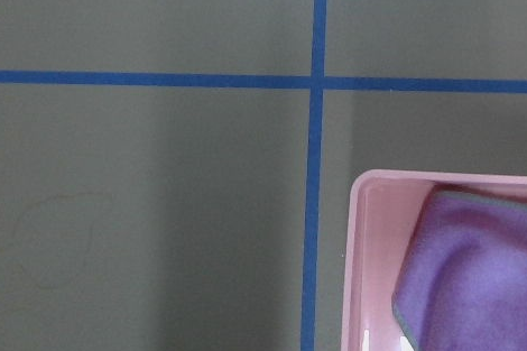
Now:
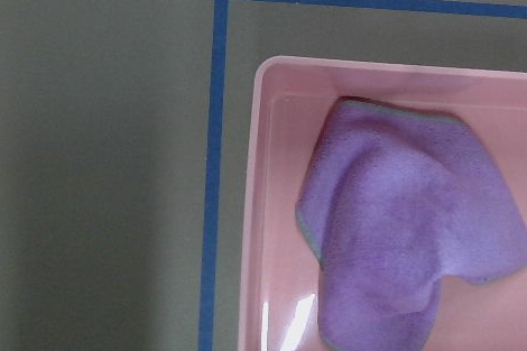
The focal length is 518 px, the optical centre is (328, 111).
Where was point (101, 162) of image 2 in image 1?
[207, 250]
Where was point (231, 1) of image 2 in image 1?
[326, 91]
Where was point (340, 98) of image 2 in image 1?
[436, 186]
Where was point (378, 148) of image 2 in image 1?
[477, 246]
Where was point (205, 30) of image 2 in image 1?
[302, 121]
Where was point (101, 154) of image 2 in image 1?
[207, 242]
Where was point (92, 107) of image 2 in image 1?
[199, 197]
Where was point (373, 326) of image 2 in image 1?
out of view
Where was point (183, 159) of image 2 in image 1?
[282, 248]
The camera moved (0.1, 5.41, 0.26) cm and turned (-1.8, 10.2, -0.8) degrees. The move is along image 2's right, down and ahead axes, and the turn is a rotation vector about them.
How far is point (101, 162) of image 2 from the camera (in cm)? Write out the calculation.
Match in image 1: (207, 250)
Lens distortion: small
With the camera's turn undone = (207, 250) rotated by (1.8, -10.2, 0.8) degrees = (104, 238)
Disparity in y = 238 - 162 = 76 px
Pixels from centre = 238 - 111 = 127 px
Depth = (focal length · move down - pixels from centre · move ahead) / disparity = (518 · 5.41 - 127 · 0.26) / 76 = (2802.38 - 33.02) / 76 = 2769.36 / 76 = 36.4 cm
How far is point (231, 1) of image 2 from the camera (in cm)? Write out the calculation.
Match in image 1: (326, 91)
Lens distortion: small
With the camera's turn undone = (326, 91) rotated by (1.8, -10.2, 0.8) degrees = (233, 73)
Disparity in y = 73 - 1 = 72 px
Pixels from centre = 73 - 111 = -38 px
Depth = (focal length · move down - pixels from centre · move ahead) / disparity = (518 · 5.41 - (-38) · 0.26) / 72 = (2802.38 - (-9.88)) / 72 = 2812.26 / 72 = 39.1 cm
